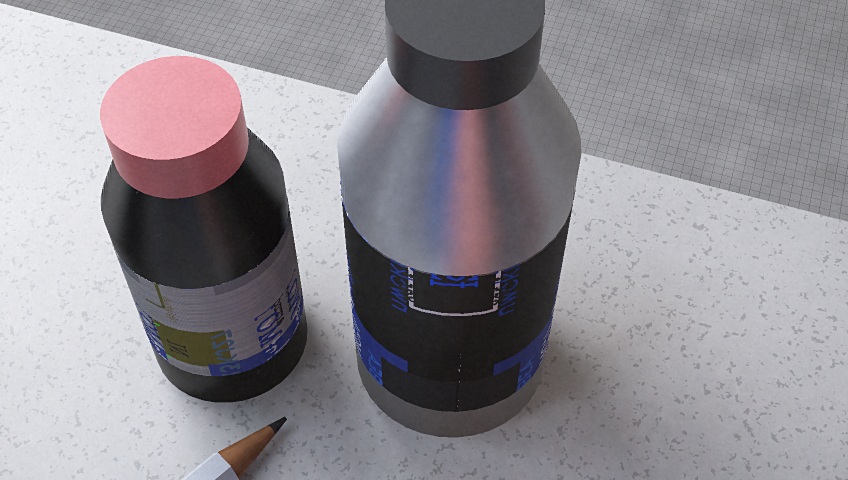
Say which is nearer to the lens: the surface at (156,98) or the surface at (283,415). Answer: surface at (156,98)
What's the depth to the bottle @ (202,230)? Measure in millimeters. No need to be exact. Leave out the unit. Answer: 249
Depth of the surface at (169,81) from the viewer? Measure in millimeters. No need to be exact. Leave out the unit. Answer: 246
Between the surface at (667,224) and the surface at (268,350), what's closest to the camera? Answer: surface at (268,350)
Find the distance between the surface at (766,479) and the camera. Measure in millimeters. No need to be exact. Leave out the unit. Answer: 293
